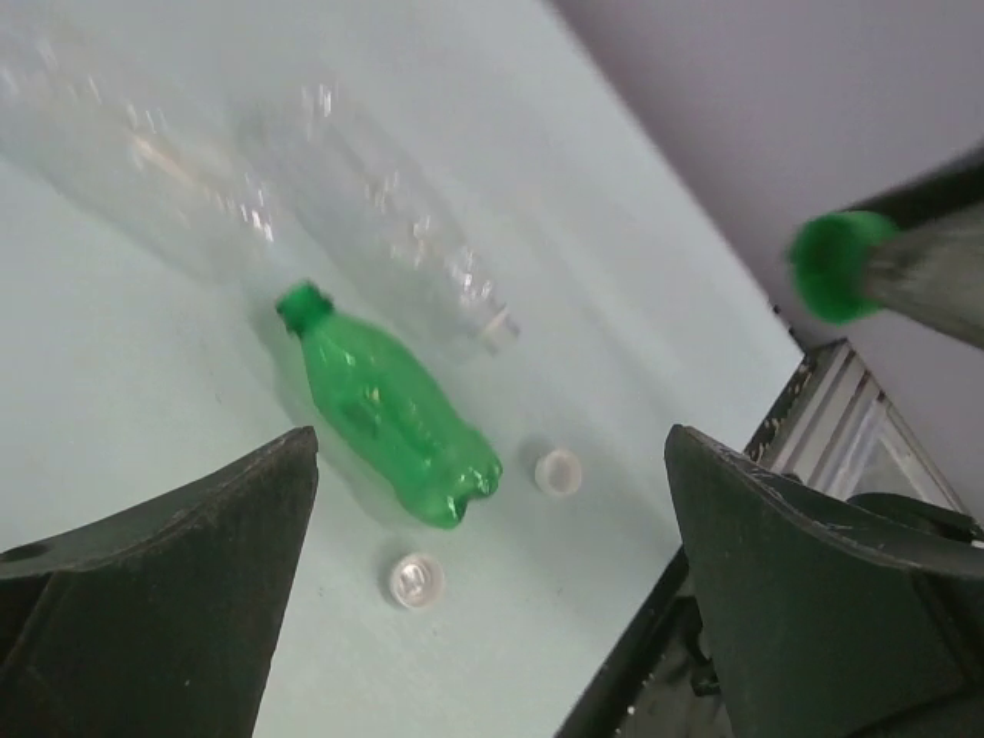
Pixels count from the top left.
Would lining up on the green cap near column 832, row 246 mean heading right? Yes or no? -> yes
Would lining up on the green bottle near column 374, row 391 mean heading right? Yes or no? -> no
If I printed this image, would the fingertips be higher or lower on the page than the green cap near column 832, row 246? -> Lower.
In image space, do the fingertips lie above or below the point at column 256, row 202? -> Below.
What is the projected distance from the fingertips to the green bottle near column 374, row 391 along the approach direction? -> About 4.9 in.
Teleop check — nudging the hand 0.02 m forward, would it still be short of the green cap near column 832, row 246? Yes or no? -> yes
